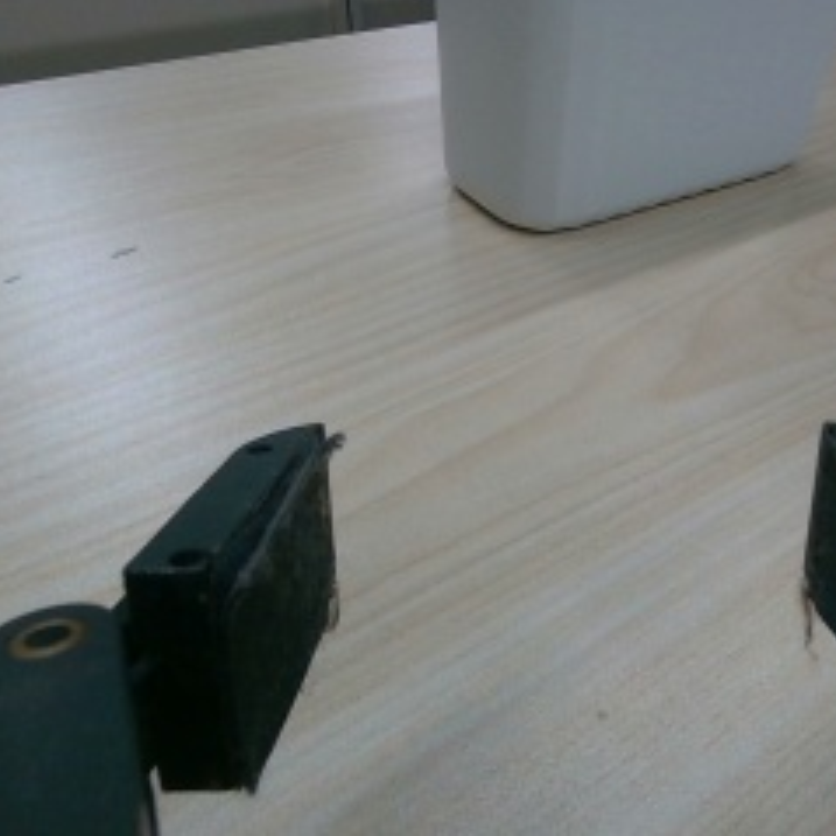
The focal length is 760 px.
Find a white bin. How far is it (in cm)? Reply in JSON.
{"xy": [631, 99], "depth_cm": 23.9}
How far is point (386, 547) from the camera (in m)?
0.156
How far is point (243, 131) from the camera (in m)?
0.327
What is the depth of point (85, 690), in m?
0.058
